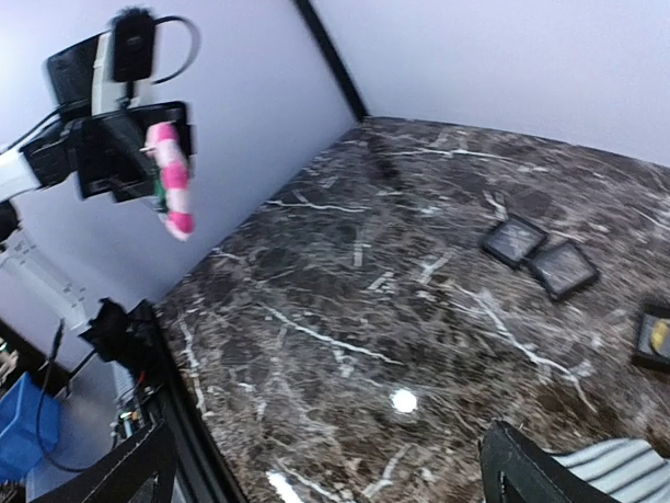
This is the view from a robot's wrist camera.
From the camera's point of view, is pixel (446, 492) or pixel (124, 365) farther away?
Pixel (124, 365).
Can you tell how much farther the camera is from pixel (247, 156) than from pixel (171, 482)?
29.2 in.
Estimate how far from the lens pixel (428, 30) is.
24.0 in.
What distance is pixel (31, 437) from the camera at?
20.6 in.
